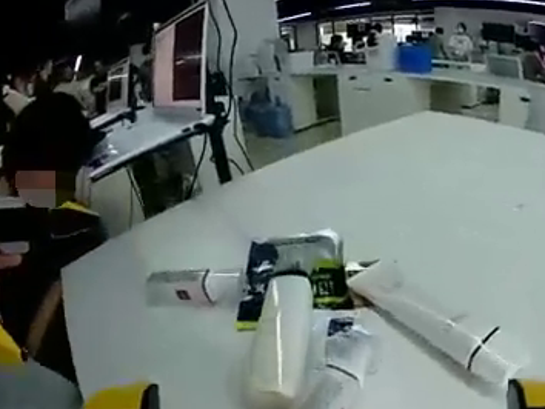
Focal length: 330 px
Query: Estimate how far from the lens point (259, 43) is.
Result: approx. 426.9 cm
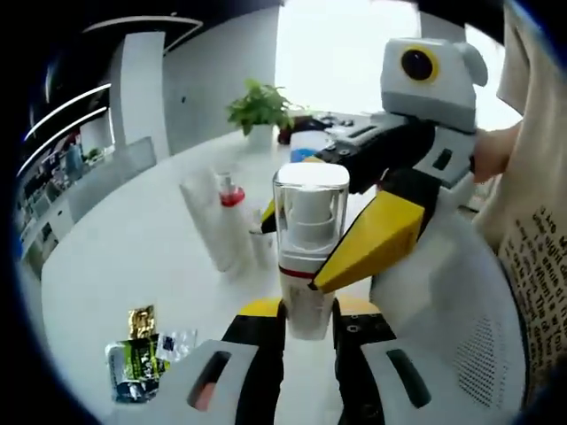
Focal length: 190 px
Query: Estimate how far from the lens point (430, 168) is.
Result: approx. 7.3 cm
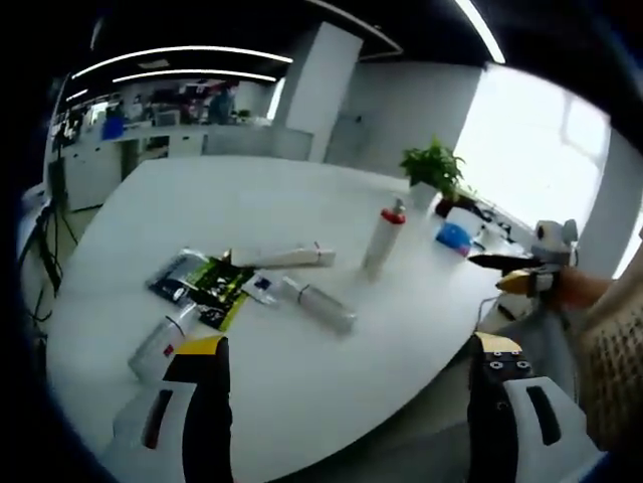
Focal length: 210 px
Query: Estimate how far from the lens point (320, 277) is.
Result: approx. 36.7 cm
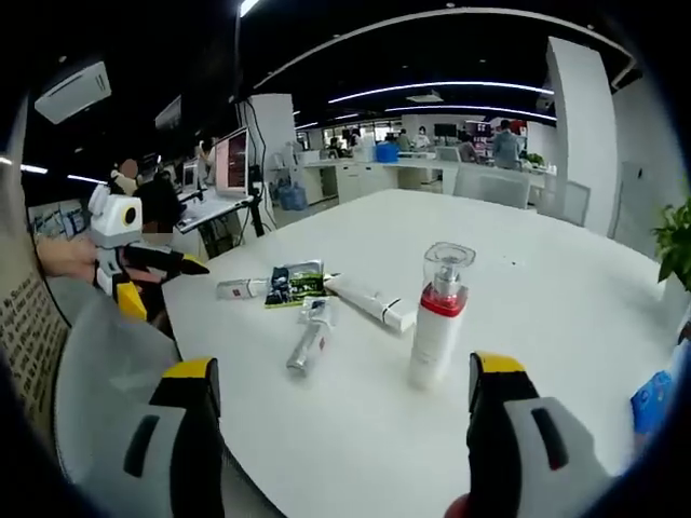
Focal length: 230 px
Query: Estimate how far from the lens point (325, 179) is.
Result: approx. 393.9 cm
